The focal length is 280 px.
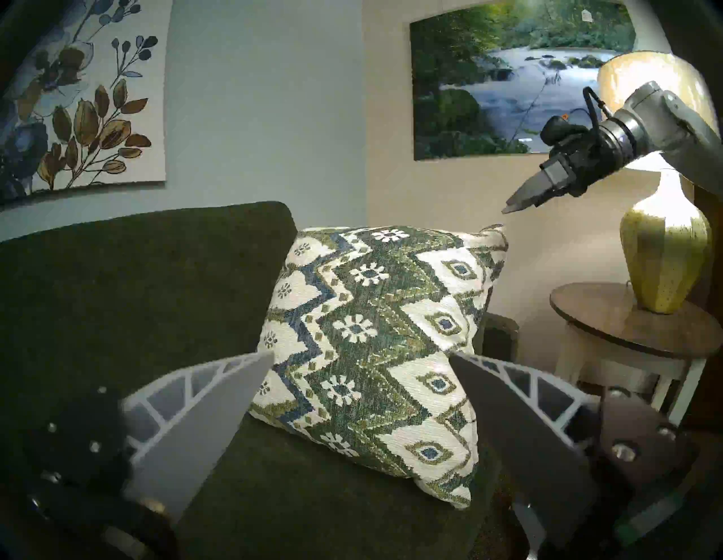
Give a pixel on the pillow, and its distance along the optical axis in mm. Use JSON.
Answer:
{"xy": [376, 344], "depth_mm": 364}

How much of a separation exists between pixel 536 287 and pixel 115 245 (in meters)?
1.661

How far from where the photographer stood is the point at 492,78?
1203 millimetres

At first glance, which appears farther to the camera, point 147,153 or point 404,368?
point 147,153

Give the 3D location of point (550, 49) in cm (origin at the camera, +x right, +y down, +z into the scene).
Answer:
(89.4, -109.3, 99.9)

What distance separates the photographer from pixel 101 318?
1.447ft

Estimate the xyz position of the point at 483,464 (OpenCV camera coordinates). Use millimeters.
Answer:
(204, 304, 414)

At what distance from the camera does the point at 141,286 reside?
512 millimetres

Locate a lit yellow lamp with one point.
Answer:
[664,254]

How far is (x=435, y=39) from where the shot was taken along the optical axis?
1282mm

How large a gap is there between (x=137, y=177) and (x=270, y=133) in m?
0.591

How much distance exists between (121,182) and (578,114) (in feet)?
5.936

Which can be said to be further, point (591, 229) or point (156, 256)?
point (591, 229)

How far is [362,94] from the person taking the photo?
1.567 m

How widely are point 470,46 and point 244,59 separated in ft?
3.638

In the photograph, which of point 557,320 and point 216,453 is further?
point 557,320

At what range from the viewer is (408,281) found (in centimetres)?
39.0

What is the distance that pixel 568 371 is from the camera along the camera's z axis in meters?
0.750

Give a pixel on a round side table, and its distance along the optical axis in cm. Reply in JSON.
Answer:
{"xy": [625, 323], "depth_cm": 62.3}

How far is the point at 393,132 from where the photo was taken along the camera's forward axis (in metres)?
1.565
